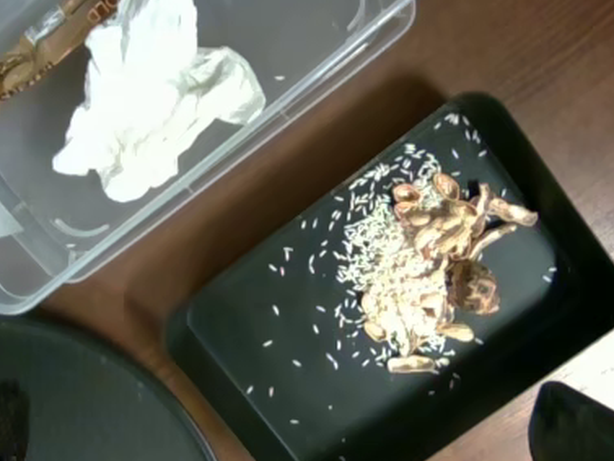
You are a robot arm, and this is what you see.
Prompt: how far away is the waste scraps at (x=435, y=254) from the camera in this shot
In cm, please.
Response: 38.0cm.

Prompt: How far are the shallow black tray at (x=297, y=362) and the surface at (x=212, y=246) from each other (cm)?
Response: 10.5cm.

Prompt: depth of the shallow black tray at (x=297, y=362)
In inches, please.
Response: 15.5in.

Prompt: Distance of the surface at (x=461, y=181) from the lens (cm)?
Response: 37.9cm.

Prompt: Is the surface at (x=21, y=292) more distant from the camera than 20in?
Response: No.

